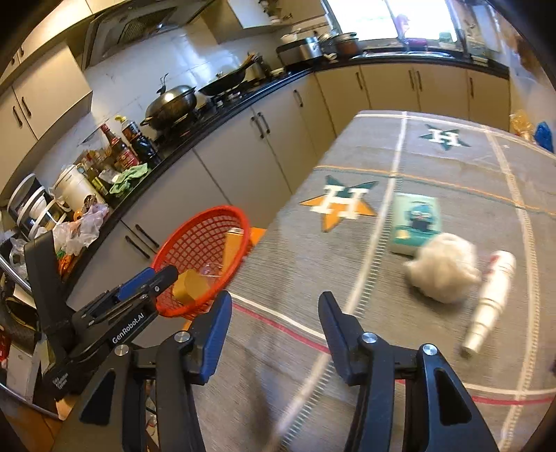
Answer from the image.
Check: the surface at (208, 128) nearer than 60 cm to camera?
no
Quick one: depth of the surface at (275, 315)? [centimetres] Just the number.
19.7
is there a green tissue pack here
yes
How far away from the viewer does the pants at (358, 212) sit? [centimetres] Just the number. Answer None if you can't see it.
None
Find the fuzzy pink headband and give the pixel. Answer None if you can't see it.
None
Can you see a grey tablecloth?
yes
